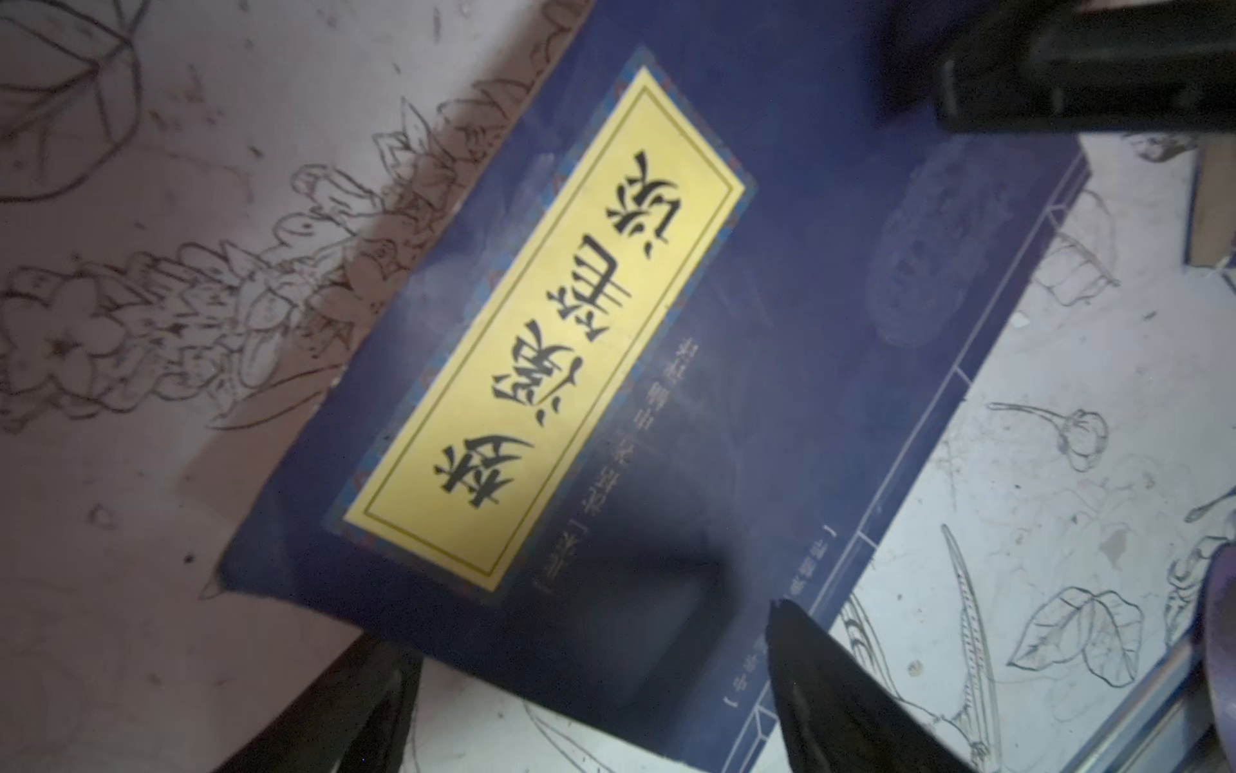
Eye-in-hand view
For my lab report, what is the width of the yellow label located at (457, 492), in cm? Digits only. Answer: 2.9
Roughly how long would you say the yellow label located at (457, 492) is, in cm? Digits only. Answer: 9.1
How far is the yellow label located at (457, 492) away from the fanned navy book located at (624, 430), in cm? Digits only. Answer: 3.4
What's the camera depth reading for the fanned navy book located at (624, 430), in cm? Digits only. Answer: 8.8
